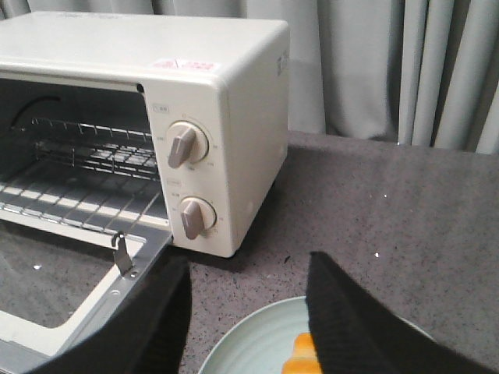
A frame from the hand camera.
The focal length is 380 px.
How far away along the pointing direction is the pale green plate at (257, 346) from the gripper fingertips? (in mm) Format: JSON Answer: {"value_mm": 144}
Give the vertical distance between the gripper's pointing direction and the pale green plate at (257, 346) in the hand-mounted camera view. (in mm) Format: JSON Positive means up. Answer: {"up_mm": -165}
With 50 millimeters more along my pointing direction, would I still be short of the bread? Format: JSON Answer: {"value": true}
